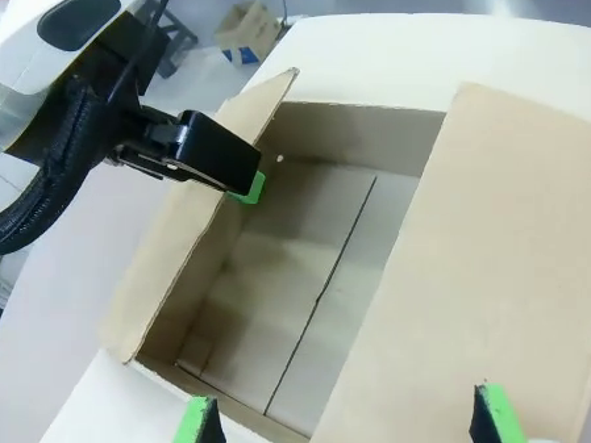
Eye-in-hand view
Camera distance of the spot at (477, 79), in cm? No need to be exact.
I'd say 33 cm.
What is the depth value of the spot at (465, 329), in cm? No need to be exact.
The camera is 22 cm from the spot at (465, 329).
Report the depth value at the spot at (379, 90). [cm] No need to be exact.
That's 36 cm.
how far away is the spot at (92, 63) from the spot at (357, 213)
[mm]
That's roughly 280 mm.
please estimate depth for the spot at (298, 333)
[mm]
398 mm.
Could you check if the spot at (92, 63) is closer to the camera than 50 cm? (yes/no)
yes
